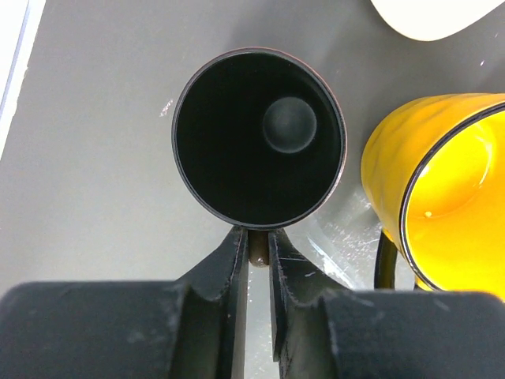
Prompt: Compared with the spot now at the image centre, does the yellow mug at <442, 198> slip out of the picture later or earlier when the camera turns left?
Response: Earlier.

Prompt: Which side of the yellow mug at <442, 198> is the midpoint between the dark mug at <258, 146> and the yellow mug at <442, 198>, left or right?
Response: Left.

